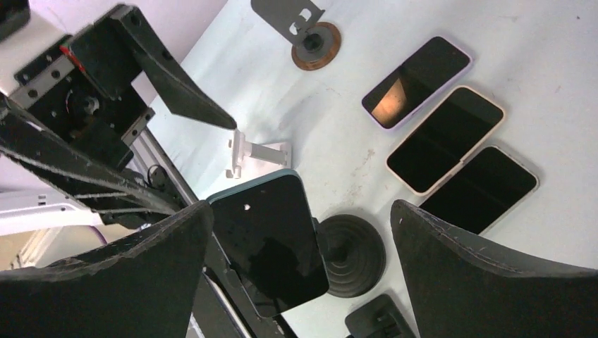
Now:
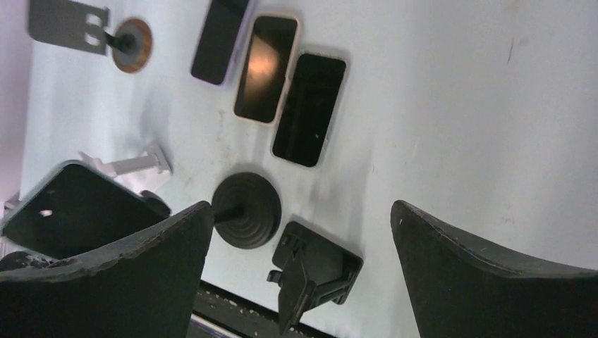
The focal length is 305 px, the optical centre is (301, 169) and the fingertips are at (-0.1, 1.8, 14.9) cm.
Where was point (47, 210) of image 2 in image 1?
[247, 205]
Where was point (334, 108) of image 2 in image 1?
[492, 223]
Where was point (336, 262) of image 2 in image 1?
out of view
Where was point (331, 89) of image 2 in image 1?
[497, 204]
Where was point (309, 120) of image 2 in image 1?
[459, 213]
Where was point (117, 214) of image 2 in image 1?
[291, 226]
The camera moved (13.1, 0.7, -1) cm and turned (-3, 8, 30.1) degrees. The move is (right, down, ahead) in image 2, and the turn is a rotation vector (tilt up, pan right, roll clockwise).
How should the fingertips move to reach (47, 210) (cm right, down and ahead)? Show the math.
Same point in image 1: (247, 205)
Lens distortion: small
Without the rotation = (247, 205) rotated by (3, -8, -30.1) degrees = (226, 224)
Parallax in x = 226 - 47 = 179 px
Pixels from centre = 226 - 301 = -75 px
Depth = (focal length * move right - pixels from centre * move ahead) / parallax = (305 * 13.1 - (-75) * (-1)) / 179 = (3995.5 - 75) / 179 = 3920.5 / 179 = 21.9 cm
Right of the camera ~ -18.5 cm
Down from the camera ~ 3.0 cm
From the fingertips = (right, down, depth) - fingertips = (-18.5, 3.0, 21.9) - (-0.1, 1.8, 14.9) = (-18.4, 1.2, 7.0) cm
Would the fingertips close on that exact spot? no
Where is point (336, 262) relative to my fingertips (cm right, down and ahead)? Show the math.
Same point in image 1: out of view, so can't triangulate
Estimated depth ~ 39.2 cm
Right of the camera = (x - centre x) * depth / focal length = (336 - 301) * 39.2 / 305 = 4.5 cm
Down from the camera = (y - centre y) * depth / focal length = (262 - 169) * 39.2 / 305 = 12.0 cm
From the fingertips = (right, down, depth) - fingertips = (4.5, 12.0, 39.2) - (-0.1, 1.8, 14.9) = (4.6, 10.2, 24.3) cm
Would the fingertips close on that exact spot? no
